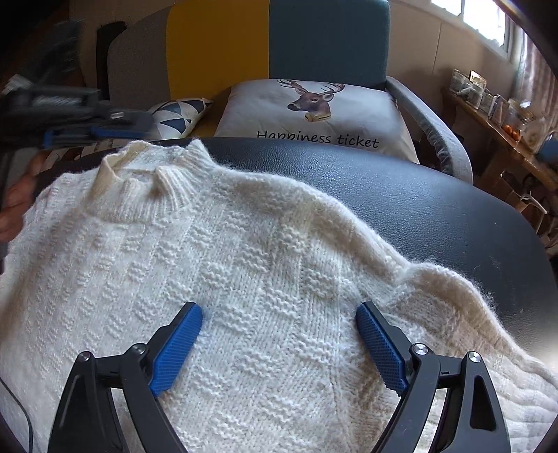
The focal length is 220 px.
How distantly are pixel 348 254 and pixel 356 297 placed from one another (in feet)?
0.09

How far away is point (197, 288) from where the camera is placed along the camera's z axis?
116 millimetres

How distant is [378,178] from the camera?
0.18 metres

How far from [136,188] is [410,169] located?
279mm

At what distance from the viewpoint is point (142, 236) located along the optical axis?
13.5 cm

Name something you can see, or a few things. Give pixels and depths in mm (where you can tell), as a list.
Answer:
- cream knitted sweater (243, 279): 118 mm
- deer cushion (314, 112): 431 mm
- cluttered wooden shelf (506, 118)
- triangle-pattern cushion (177, 115): 522 mm

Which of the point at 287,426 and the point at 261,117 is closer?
the point at 287,426

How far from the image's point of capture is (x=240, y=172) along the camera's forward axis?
0.16 meters

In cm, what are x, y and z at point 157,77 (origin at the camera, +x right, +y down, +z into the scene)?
(-45.8, -63.4, 54.1)

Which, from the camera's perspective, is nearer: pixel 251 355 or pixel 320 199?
pixel 251 355

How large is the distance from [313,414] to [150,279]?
121 millimetres

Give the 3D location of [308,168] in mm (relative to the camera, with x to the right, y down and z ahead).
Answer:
(29, -70, 189)

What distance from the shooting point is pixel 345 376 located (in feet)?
0.29

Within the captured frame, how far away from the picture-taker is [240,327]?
104 millimetres

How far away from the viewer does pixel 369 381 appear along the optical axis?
0.09m

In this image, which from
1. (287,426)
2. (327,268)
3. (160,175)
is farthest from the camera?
(160,175)

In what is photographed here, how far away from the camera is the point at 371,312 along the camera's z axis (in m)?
0.10

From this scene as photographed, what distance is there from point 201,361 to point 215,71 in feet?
2.62
